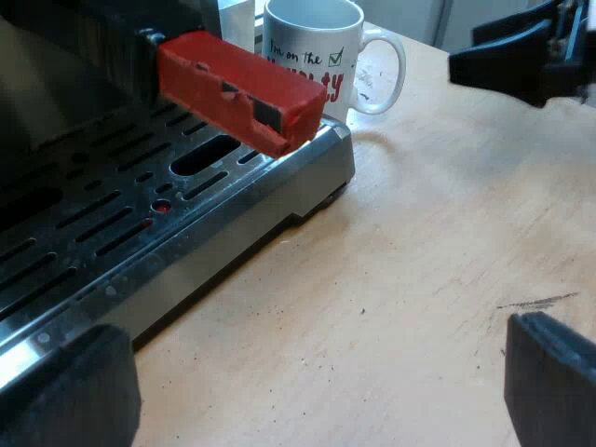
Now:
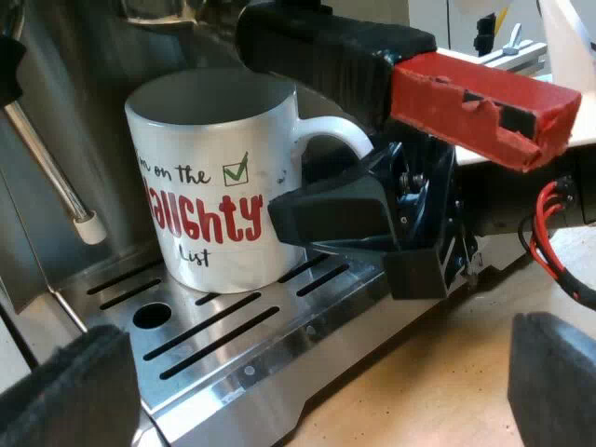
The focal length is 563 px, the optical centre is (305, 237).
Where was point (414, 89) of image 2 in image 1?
[178, 73]
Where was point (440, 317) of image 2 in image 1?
[247, 263]
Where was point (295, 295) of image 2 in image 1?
[94, 255]
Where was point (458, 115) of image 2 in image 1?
[219, 102]
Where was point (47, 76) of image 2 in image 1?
out of view
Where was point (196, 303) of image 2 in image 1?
out of view
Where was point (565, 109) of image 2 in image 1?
[309, 105]
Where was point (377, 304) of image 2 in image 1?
[181, 258]
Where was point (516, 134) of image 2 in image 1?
[266, 127]
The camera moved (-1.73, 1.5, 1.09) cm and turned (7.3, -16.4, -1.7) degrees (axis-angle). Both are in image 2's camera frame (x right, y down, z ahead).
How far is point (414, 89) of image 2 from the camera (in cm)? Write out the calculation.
In image 1: (178, 73)
Lens distortion: small
Corrected for the turn = (178, 73) rotated by (-7.3, 16.4, 1.7) degrees = (346, 150)
Parallax in x = 346 - 414 = -68 px
Pixels from centre = 346 - 305 = 41 px
Depth = (focal length × move right - pixels from centre × move ahead) / parallax = (563 × (-1.73) - 41 × 1.09) / (-68) = (-973.99 - 44.69) / (-68) = -1018.68 / (-68) = 15.0 cm
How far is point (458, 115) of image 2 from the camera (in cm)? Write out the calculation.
In image 1: (219, 102)
Lens distortion: small
Corrected for the turn = (219, 102) rotated by (-7.3, 16.4, 1.7) degrees = (384, 177)
Parallax in x = 384 - 458 = -74 px
Pixels from centre = 384 - 305 = 79 px
Depth = (focal length × move right - pixels from centre × move ahead) / parallax = (563 × (-1.73) - 79 × 1.09) / (-74) = (-973.99 - 86.11) / (-74) = -1060.1 / (-74) = 14.3 cm
